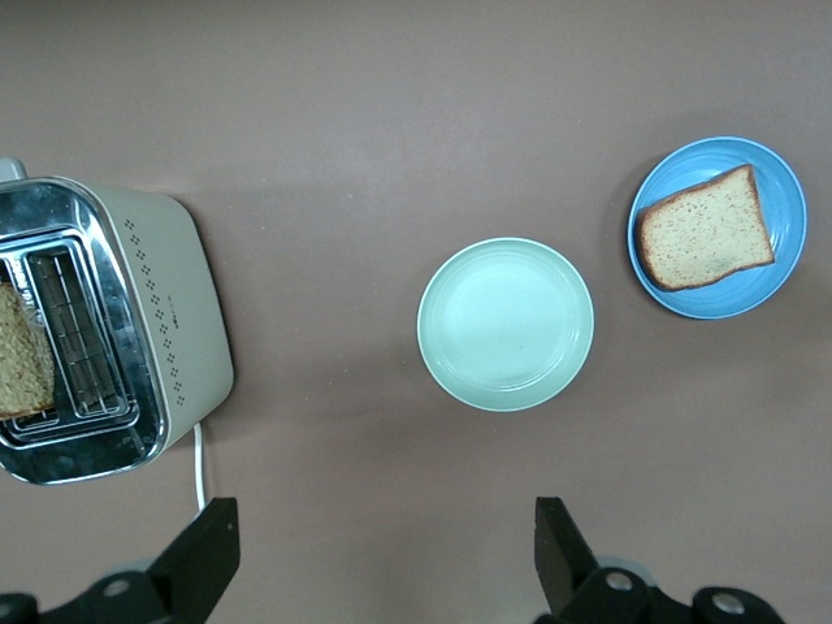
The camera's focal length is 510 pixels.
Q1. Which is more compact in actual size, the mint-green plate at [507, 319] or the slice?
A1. slice

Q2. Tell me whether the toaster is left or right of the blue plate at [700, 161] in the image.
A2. left

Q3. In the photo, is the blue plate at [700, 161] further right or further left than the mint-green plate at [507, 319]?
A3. right

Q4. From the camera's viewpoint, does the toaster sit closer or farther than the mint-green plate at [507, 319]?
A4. closer

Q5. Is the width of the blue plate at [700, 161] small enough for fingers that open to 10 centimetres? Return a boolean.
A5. false

